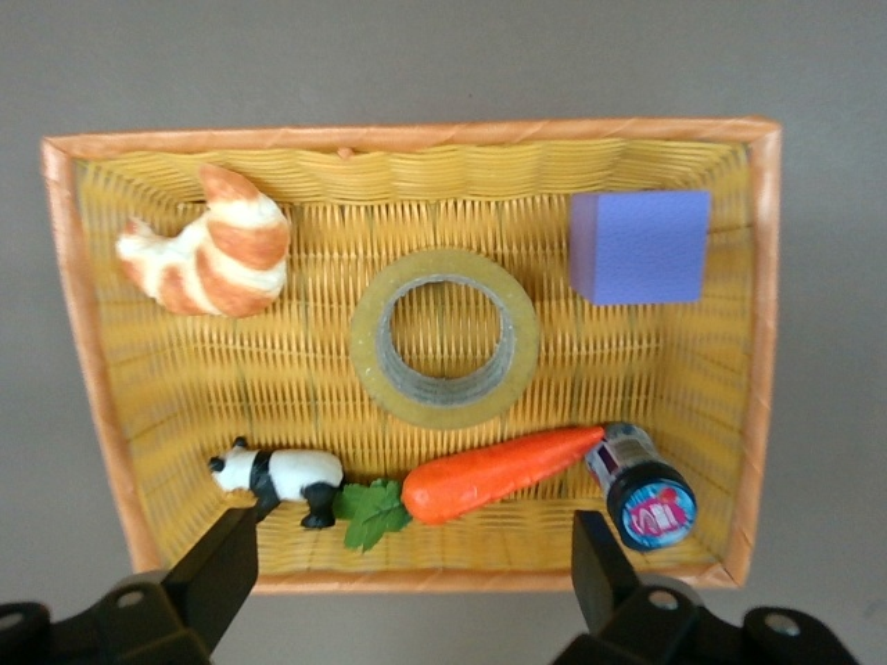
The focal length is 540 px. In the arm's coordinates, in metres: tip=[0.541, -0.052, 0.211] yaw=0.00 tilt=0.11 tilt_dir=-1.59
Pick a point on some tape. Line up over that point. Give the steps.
Tape: pixel (433, 402)
Going straight down, the gripper lands at: (433, 366)
Offset right in the picture: about 0.001 m
Offset up in the picture: about -0.012 m
Picture right, in the arm's axes = (cos(yaw), sin(yaw)) = (cos(0.00), sin(0.00)) = (1.000, 0.000)
Picture up, in the arm's axes = (-sin(yaw), cos(yaw)) = (0.000, 1.000)
Move = offset right * picture right + offset up * picture up = 0.001 * (1.000, 0.000) + (-0.012) * (0.000, 1.000) = (0.001, -0.012) m
Goal = tip + move = (0.541, -0.052) + (0.001, -0.012) = (0.542, -0.064) m
Length of the move = sqrt(0.001^2 + (-0.012)^2) = 0.012 m
Already lined up (within 0.02 m)? 0.012 < 0.02, so yes
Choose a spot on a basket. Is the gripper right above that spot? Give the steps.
Basket: pixel (370, 194)
Going straight down, the gripper lands at: (433, 366)
Offset right in the picture: about -0.037 m
Offset up in the picture: about 0.116 m
Picture right, in the arm's axes = (cos(yaw), sin(yaw)) = (cos(0.00), sin(0.00)) = (1.000, 0.000)
Picture up, in the arm's axes = (-sin(yaw), cos(yaw)) = (0.000, 1.000)
Move = offset right * picture right + offset up * picture up = -0.037 * (1.000, 0.000) + 0.116 * (0.000, 1.000) = (-0.037, 0.116) m
Goal = tip + move = (0.541, -0.052) + (-0.037, 0.116) = (0.504, 0.064) m
Length of the move = sqrt((-0.037)^2 + 0.116^2) = 0.122 m
Lined up (within 0.02 m)? 0.122 >= 0.02, so no
